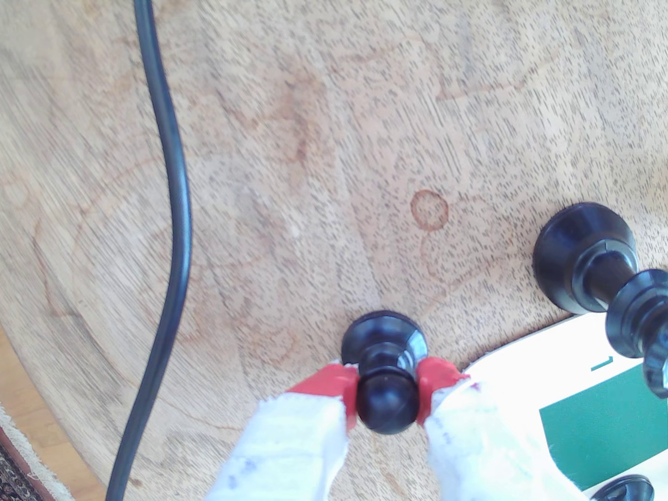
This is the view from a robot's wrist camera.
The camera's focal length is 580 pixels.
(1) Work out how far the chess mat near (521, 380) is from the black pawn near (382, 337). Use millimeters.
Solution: 36 mm.
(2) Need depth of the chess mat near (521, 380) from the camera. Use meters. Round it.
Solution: 0.13 m.
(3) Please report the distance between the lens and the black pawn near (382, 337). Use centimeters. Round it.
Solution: 12 cm.
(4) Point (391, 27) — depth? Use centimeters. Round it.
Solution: 10 cm.
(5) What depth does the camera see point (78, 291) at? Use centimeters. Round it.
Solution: 12 cm.
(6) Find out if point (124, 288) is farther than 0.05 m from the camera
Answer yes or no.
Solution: Yes.
